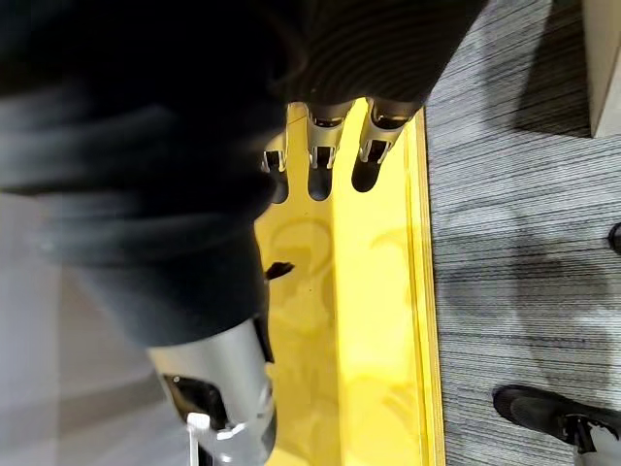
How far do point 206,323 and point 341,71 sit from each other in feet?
0.22

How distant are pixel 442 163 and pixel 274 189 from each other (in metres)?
0.51

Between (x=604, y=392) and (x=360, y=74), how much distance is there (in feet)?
1.85

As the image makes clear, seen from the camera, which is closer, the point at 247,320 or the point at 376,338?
the point at 247,320

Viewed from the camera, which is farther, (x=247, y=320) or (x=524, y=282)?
(x=524, y=282)

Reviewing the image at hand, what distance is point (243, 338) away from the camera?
0.07 m

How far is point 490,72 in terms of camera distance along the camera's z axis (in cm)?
45.5

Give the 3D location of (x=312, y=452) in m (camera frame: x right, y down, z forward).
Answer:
(0.016, 0.315, 0.440)

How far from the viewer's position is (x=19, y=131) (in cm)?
4.3

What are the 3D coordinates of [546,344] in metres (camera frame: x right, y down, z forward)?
(0.360, 0.147, 0.427)

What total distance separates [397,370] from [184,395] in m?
0.36

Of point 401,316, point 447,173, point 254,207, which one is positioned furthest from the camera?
point 447,173

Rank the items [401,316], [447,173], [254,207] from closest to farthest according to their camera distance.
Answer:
[254,207]
[401,316]
[447,173]

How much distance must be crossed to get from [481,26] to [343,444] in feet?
2.19

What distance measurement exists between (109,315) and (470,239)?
0.53 metres

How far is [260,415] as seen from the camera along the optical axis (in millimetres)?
80

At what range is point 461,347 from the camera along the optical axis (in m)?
0.49

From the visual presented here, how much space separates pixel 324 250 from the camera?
16.56 inches

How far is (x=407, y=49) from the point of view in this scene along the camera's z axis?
67 mm

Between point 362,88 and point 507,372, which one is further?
point 507,372

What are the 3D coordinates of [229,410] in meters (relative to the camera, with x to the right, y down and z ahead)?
(-0.018, 0.041, 0.072)

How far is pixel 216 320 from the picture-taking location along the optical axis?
0.06 metres

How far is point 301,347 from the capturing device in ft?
1.47
